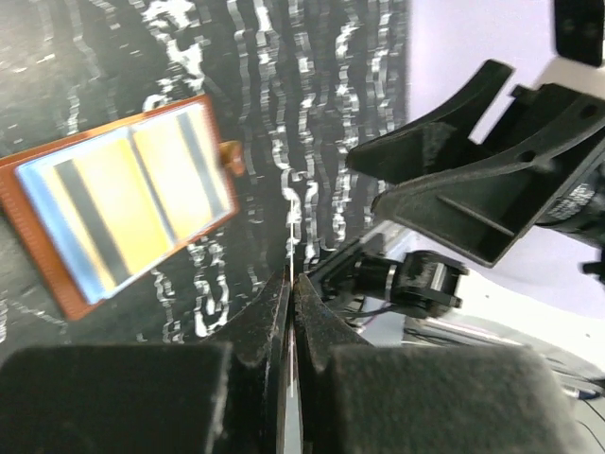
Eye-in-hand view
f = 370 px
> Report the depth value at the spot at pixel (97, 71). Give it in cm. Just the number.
22.7
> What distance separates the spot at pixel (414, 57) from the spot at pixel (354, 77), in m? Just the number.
0.252
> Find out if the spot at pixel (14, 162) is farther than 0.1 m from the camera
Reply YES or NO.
YES
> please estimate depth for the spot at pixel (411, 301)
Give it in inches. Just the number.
19.2
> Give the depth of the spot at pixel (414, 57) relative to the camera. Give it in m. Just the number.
0.674
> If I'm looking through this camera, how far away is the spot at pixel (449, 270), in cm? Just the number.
48.3
